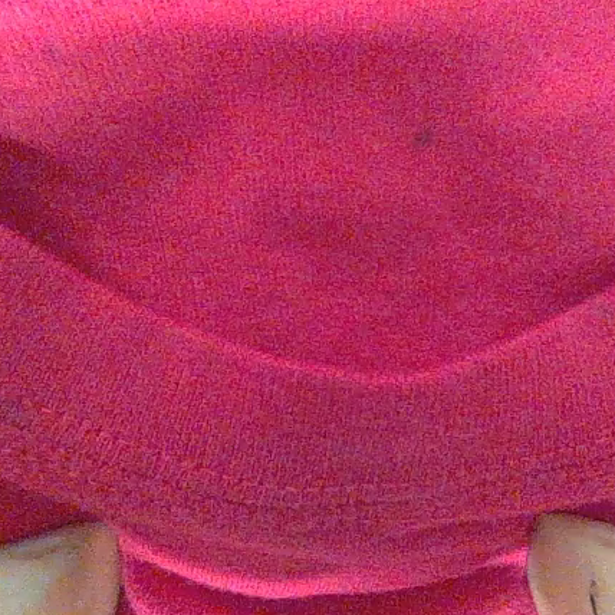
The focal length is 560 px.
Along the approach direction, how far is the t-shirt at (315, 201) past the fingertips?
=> ~2.2 centimeters.
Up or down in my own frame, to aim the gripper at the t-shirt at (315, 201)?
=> Up.
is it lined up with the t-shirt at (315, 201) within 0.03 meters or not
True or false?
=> False.
